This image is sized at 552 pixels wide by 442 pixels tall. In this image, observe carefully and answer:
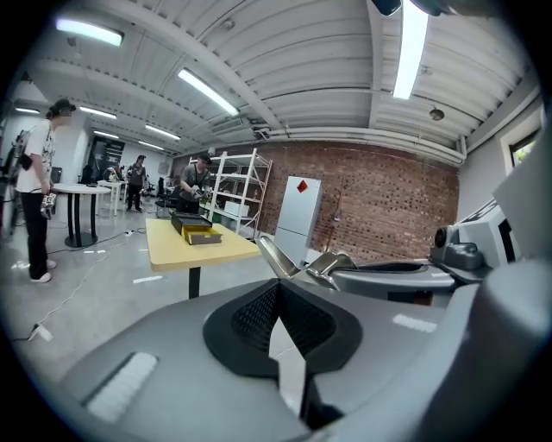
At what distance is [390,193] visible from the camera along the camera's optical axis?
4286 mm

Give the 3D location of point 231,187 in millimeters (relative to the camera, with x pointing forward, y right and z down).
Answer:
(8059, -3141, -2047)

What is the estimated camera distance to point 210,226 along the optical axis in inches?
71.99

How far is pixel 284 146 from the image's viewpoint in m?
6.523

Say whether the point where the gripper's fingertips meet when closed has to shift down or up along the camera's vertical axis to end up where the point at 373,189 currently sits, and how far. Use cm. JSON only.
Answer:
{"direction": "up", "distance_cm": 127.5}

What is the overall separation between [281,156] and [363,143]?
4072 mm

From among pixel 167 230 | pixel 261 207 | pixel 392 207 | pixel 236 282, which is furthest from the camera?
pixel 261 207

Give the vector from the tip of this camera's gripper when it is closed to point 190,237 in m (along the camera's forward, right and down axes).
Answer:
(1.207, -1.040, 0.164)

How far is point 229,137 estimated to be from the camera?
7.353 m

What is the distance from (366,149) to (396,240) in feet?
13.232

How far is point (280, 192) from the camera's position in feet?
21.538

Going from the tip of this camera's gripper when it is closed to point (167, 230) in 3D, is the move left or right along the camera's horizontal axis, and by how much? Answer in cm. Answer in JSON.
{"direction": "left", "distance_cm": 156.6}

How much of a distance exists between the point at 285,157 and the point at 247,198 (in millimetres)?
2960

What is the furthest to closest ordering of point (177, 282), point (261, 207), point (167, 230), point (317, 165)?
point (261, 207) > point (317, 165) > point (177, 282) > point (167, 230)

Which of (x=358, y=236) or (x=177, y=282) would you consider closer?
(x=177, y=282)

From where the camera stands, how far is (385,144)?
13.211ft

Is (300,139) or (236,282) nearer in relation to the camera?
(236,282)

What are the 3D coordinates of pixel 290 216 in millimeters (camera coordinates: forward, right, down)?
(4745, 388, -103)

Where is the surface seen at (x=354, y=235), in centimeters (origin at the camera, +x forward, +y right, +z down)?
(496.2, 314.0, 67.8)

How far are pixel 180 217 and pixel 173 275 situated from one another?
2440mm

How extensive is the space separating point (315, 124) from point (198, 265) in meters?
7.347

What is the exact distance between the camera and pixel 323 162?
18.280ft

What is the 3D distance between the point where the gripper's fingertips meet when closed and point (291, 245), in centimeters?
471.0

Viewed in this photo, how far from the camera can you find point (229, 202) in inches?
248.67

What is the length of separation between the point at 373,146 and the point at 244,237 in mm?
7563

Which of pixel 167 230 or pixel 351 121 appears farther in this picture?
pixel 351 121

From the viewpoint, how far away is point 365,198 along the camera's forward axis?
4771mm
